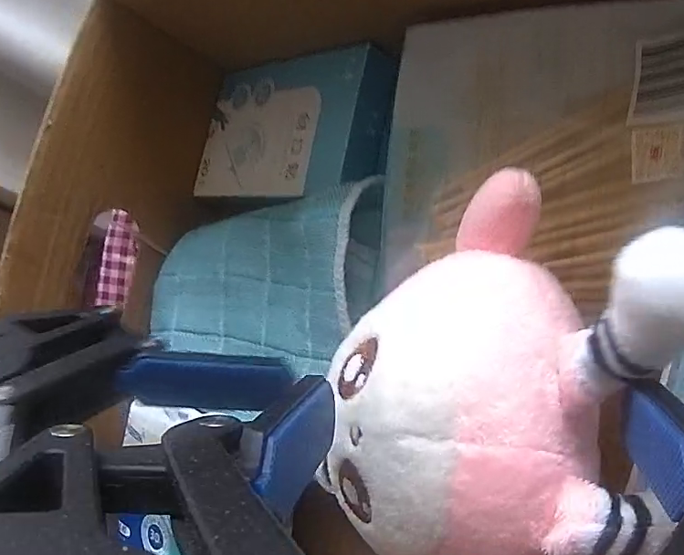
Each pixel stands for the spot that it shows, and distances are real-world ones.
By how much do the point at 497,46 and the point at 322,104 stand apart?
89 mm

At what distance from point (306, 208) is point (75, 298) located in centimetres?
12.6

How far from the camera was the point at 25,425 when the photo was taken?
155 millimetres

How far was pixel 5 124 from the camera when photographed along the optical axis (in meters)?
1.088

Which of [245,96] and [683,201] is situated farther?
[245,96]

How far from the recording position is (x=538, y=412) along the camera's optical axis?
14.6cm

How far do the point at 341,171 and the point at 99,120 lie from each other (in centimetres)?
12.8

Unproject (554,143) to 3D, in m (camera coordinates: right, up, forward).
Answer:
(0.066, 0.042, 0.204)

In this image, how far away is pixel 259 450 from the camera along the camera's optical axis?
99 millimetres

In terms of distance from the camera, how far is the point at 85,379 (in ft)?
0.601

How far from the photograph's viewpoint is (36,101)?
1104 millimetres

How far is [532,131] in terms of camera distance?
0.210 meters

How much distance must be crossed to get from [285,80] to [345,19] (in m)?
0.048

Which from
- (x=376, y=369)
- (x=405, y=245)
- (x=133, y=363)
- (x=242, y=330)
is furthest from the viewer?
(x=242, y=330)

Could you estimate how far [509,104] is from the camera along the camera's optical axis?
0.218 meters

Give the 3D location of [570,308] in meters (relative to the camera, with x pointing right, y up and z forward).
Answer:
(0.055, -0.008, 0.159)

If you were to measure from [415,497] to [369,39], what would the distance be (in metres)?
0.200

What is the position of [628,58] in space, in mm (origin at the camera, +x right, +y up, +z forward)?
(88, 68, 191)

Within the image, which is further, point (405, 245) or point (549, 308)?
point (405, 245)

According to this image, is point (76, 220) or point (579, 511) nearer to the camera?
point (579, 511)

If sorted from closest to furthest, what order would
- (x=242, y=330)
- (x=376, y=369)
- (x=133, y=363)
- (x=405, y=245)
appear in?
(x=376, y=369) → (x=133, y=363) → (x=405, y=245) → (x=242, y=330)

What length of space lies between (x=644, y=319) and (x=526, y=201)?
0.178 ft

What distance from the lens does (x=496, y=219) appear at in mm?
171
